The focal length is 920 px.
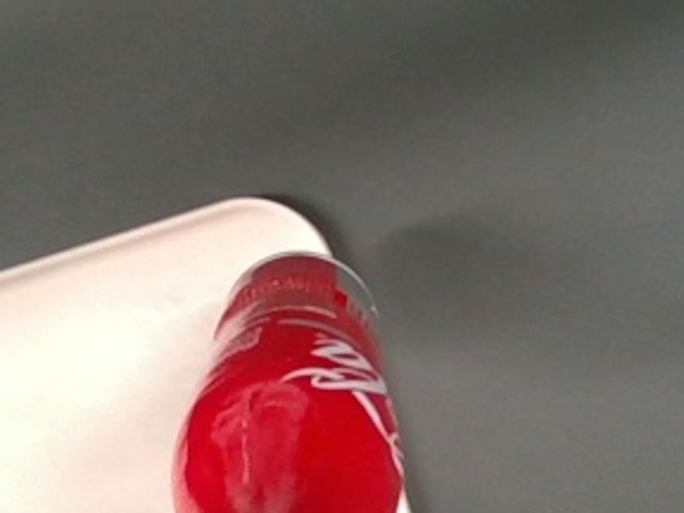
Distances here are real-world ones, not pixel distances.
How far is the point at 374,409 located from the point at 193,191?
0.201m

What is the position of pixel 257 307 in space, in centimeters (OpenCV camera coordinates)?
(-2.3, 1.4, 25.1)

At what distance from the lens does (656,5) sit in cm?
36.8

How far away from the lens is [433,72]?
372 mm

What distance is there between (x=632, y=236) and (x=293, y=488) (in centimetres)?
24.7

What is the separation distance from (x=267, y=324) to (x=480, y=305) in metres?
0.171

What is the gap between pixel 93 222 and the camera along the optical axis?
15.01 inches

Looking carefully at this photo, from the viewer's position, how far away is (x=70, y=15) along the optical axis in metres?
0.373

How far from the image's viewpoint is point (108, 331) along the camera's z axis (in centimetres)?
38.5

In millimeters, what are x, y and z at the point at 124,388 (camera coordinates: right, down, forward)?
(-93, 57, 388)

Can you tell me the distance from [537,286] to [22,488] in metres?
0.239

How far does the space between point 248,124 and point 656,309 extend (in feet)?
0.606

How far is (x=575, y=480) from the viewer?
0.389 meters

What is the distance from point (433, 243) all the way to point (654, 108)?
4.06 inches

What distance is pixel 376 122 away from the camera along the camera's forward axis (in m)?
0.375

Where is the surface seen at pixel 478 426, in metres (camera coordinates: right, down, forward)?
(0.058, 0.072, 0.388)

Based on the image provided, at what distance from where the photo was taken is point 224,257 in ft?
1.248

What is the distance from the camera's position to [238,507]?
0.562ft
